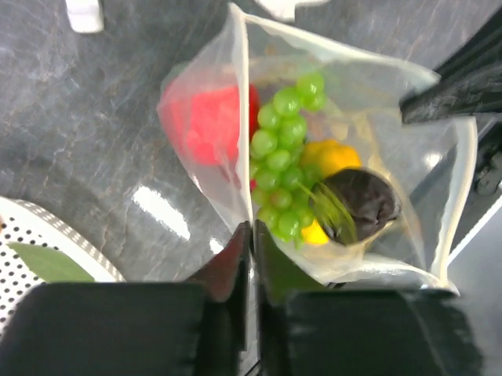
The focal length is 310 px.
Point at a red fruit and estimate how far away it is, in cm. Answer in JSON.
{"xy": [199, 123], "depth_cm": 21.4}
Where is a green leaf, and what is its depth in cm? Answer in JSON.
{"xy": [48, 262], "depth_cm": 34.4}
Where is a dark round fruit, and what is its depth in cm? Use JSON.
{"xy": [370, 200], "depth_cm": 20.7}
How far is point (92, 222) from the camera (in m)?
0.355
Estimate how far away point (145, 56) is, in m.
0.336
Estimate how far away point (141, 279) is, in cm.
38.1
